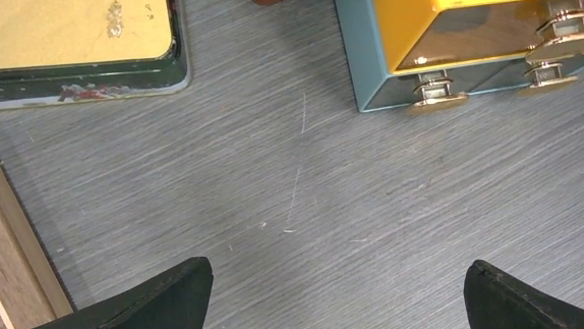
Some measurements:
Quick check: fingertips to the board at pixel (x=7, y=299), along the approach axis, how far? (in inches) 1.5 inches
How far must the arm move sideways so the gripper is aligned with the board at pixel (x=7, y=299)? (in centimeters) 18.3 centimeters left
